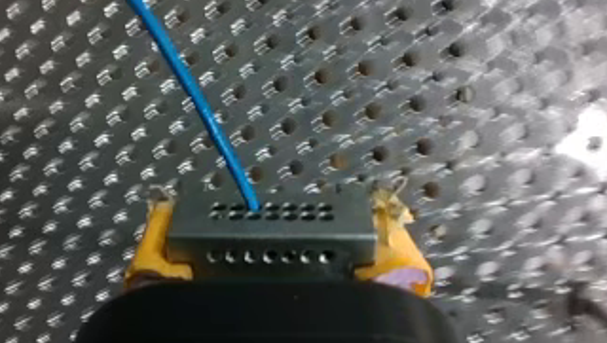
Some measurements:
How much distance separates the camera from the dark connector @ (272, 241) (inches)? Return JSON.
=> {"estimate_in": 4.5}
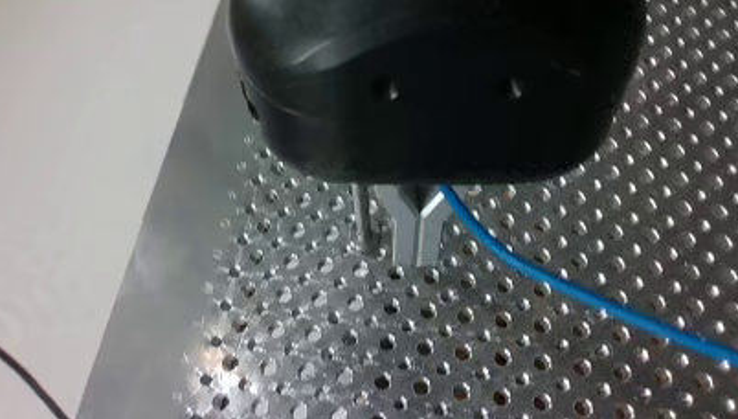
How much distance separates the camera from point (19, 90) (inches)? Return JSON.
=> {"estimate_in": 15.3}
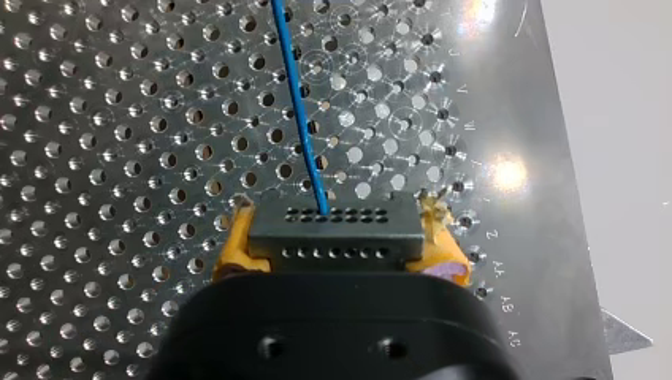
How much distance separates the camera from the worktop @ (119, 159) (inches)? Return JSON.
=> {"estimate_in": 10.2}
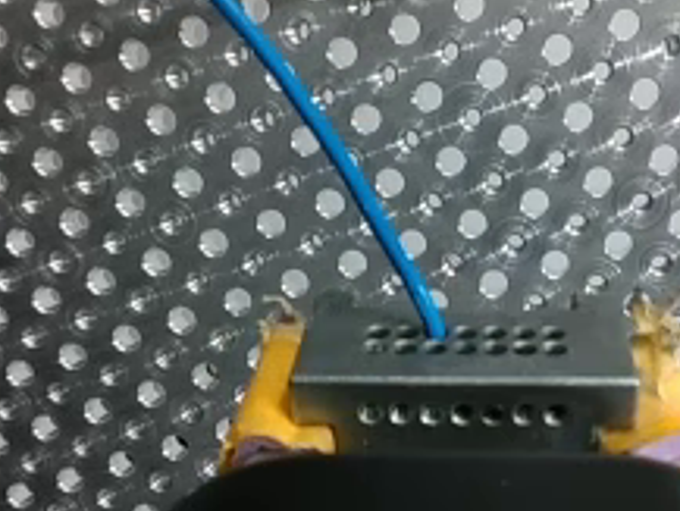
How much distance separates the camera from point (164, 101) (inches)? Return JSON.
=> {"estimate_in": 11.8}
